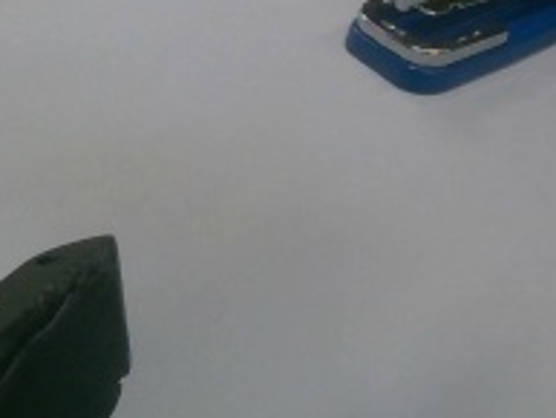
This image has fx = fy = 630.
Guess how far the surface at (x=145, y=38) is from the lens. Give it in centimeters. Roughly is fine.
Approximately 28 centimeters.

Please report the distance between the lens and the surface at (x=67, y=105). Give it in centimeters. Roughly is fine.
The surface at (x=67, y=105) sits about 25 centimeters away.

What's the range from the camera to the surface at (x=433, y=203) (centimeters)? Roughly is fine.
Estimated at 20 centimeters.

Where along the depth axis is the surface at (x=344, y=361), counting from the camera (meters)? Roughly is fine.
About 0.16 meters.

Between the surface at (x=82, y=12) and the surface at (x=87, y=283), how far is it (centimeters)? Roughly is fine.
It comes to 25 centimeters.

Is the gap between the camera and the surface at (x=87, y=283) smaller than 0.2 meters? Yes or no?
Yes.

